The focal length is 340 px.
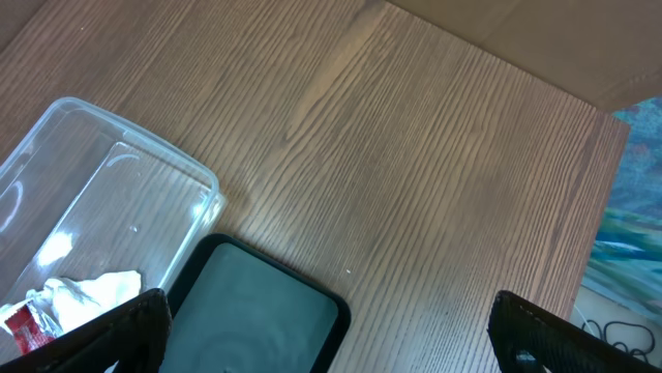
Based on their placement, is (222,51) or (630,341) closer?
(222,51)

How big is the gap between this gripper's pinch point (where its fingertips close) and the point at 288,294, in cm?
32.0

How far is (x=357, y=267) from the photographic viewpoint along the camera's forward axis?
411mm

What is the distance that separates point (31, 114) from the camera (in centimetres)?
42.2

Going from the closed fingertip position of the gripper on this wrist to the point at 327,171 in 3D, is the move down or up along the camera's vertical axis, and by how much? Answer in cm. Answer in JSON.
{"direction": "up", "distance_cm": 5.2}

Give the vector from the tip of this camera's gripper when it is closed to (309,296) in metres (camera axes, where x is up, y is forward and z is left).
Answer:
(-0.097, 0.303, 0.021)

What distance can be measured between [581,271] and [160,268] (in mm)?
526

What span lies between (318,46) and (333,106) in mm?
92

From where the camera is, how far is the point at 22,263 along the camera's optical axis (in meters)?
0.382

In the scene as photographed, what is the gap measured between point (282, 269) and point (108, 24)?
0.407 metres

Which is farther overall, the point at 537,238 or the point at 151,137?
the point at 537,238

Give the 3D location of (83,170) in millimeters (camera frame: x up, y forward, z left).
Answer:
(18, 403, 297)

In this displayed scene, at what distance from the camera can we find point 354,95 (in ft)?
1.498

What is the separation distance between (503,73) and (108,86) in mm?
543

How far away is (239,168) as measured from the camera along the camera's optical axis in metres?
0.425

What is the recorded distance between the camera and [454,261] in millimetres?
421

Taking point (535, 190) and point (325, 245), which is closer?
point (325, 245)

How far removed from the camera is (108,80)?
43.8 cm

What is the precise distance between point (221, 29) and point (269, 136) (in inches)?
6.71

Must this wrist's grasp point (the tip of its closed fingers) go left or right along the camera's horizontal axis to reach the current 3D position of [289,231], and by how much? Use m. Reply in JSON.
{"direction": "left", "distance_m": 0.048}

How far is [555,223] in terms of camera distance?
440 mm

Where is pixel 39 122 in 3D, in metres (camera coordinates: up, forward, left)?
(0.060, 0.321, 0.278)

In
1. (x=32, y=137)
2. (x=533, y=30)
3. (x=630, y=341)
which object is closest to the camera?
(x=32, y=137)

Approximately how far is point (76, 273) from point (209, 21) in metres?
0.363

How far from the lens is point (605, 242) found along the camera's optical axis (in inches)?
33.17

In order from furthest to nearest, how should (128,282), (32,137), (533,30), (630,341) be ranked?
(630,341)
(533,30)
(128,282)
(32,137)

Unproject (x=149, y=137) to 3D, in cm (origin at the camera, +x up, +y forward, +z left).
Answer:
(5.1, 35.7, 19.1)
